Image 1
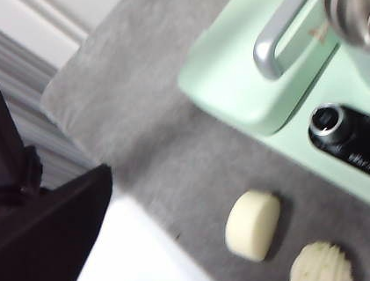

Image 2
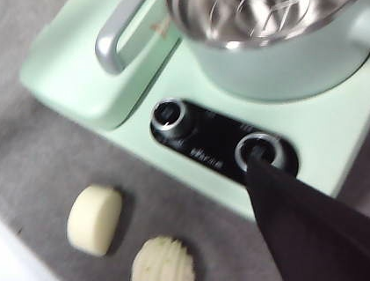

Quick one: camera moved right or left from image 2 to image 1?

left

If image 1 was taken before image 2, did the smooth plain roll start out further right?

yes

